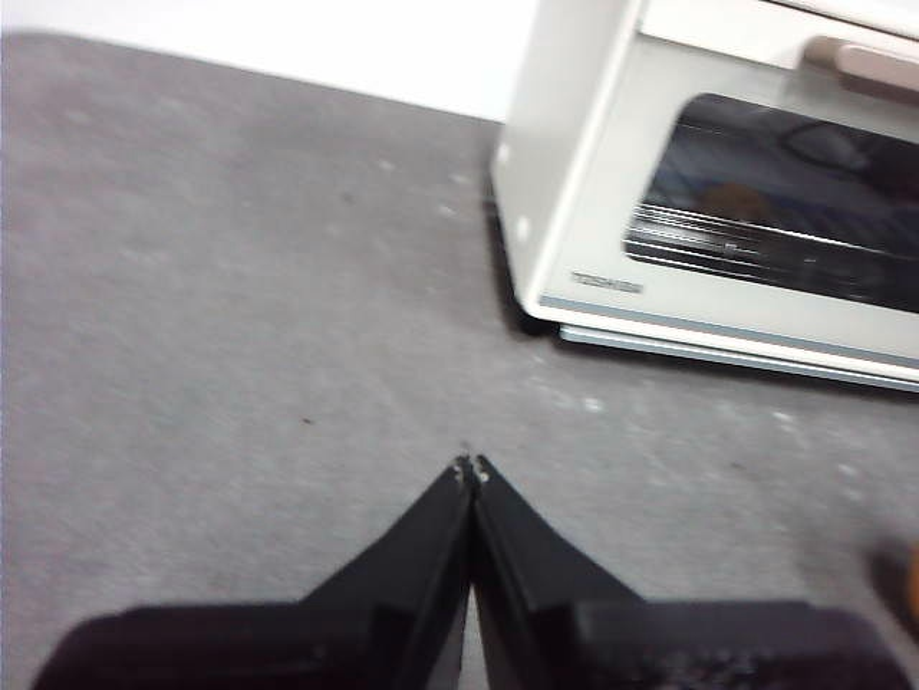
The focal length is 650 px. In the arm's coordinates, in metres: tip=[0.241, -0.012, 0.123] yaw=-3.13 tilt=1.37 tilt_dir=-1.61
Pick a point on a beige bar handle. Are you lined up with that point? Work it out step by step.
Beige bar handle: at (872, 71)
Where the gripper would land if it went straight down: below the picture
Offset right in the picture ≈ 0.148 m
Offset up in the picture ≈ 0.191 m
Picture right, in the arm's axes = (cos(yaw), sin(yaw)) = (cos(-3.13), sin(-3.13)) = (-1.000, -0.012)
Picture up, in the arm's axes = (-sin(yaw), cos(yaw)) = (0.012, -1.000)
Move = offset right · picture right + offset up · picture up = 0.148 · (-1.000, -0.012) + 0.191 · (0.012, -1.000) = (-0.146, -0.193) m
Goal = tip + move = (0.241, -0.012) + (-0.146, -0.193) = (0.095, -0.205) m
Distance to move = √((-0.146)² + (-0.193)²) = 0.242 m
Lined up (within 0.02 m)? 0.242 ≥ 0.02, so no
